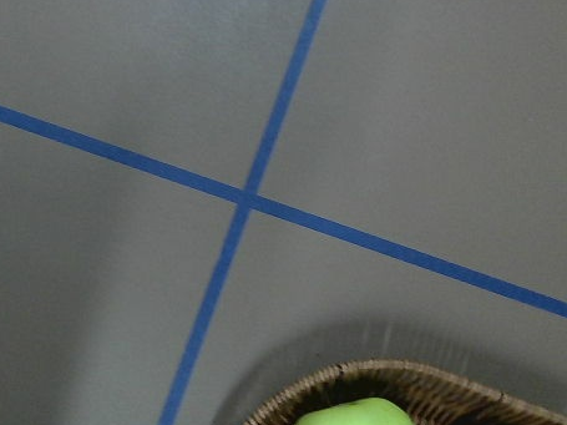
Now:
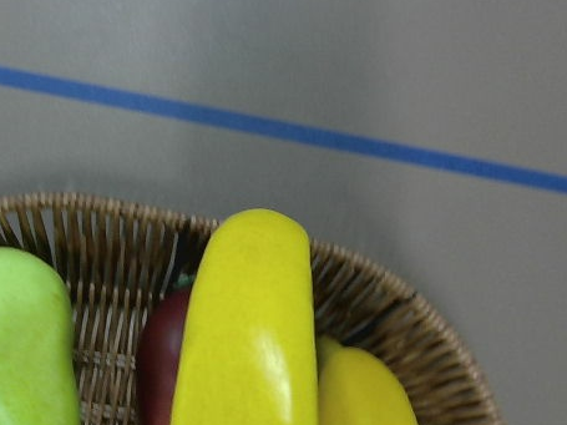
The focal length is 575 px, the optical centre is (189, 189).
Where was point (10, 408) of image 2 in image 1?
out of view
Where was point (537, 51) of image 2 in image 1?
out of view
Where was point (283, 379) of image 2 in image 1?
out of view
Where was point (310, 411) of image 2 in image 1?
out of view
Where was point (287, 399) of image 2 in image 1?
out of view
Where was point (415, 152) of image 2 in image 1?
out of view
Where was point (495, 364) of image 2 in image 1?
out of view
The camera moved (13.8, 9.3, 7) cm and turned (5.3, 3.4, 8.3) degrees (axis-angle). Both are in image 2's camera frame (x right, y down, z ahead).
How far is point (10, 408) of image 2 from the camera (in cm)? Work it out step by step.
Match in image 1: out of view, so can't triangulate
Depth ≈ 20.6 cm
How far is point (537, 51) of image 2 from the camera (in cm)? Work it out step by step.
Match in image 1: out of view, so can't triangulate
Depth ≈ 33.1 cm
